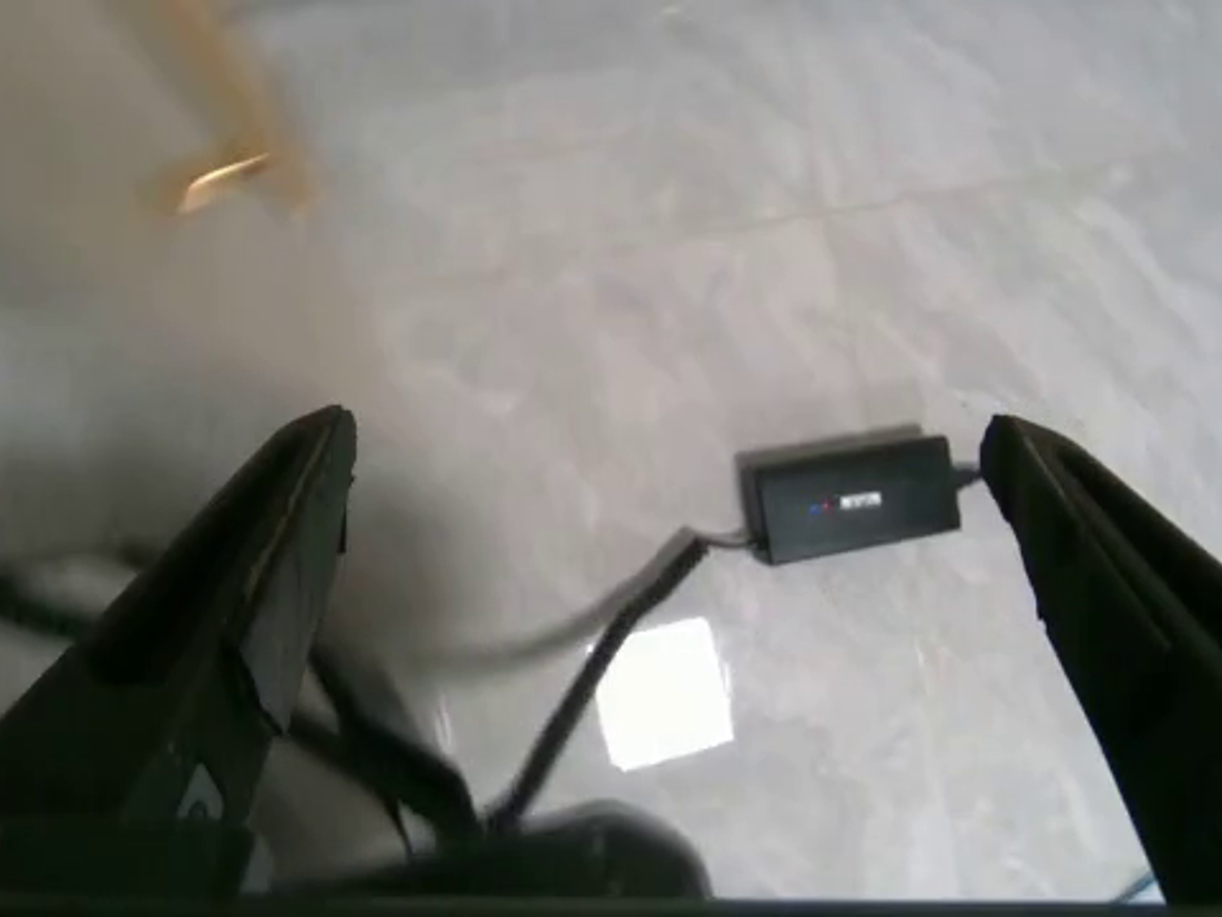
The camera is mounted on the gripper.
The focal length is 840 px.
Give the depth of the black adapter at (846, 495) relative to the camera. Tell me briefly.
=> About 77.2 centimetres from the camera.
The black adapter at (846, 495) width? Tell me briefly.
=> I'd estimate 10.0 centimetres.
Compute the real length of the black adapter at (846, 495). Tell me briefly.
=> Estimated 20.7 centimetres.
